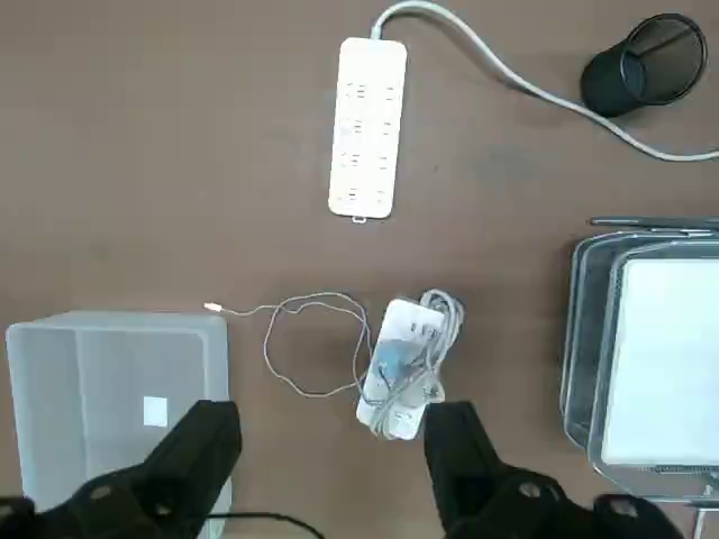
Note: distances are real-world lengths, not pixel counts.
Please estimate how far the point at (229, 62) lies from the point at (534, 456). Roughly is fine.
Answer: 69 cm
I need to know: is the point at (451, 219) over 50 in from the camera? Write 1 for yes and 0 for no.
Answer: 0
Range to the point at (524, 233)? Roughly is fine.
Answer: 58 cm
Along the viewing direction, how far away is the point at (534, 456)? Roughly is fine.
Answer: 63 cm
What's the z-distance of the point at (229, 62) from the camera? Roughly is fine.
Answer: 54 cm
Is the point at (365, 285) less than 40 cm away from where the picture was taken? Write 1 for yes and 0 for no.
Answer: 0
